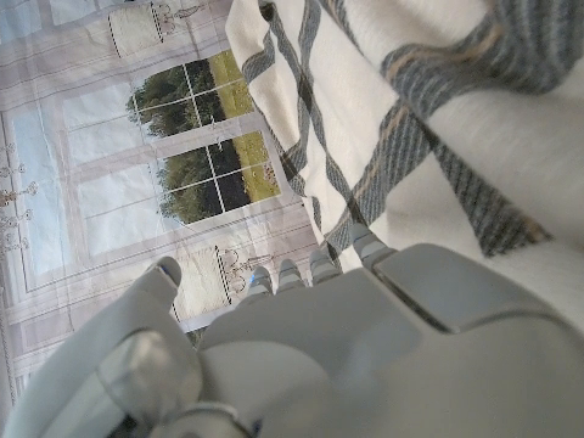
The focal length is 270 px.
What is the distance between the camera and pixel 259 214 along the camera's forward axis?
56.2 cm

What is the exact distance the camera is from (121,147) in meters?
0.547

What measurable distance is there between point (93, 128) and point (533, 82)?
2.295ft

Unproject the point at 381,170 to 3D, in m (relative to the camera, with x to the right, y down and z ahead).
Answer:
(0.067, -0.034, 0.225)

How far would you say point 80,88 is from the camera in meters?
0.561

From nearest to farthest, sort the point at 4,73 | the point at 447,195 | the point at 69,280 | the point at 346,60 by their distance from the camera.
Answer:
the point at 447,195 → the point at 346,60 → the point at 69,280 → the point at 4,73

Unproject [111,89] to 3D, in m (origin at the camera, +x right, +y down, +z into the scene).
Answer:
(-0.416, -0.275, 0.570)

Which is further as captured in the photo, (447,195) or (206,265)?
(206,265)

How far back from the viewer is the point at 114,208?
51.9cm

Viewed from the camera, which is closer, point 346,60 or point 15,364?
point 346,60

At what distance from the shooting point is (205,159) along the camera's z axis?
0.572 m

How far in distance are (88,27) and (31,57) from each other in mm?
150

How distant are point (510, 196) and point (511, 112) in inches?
0.97

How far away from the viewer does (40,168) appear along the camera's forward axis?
51.5cm

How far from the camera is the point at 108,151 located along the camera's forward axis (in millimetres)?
542

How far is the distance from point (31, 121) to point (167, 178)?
13.63 inches

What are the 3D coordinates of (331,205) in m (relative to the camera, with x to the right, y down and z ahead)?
(0.050, -0.017, 0.379)

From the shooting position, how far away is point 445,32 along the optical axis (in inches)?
5.53

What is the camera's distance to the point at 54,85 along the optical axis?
553 mm

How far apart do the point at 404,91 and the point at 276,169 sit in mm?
462

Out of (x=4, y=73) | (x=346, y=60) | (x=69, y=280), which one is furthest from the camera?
(x=4, y=73)

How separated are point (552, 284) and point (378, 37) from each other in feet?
0.415

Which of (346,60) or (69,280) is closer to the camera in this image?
(346,60)
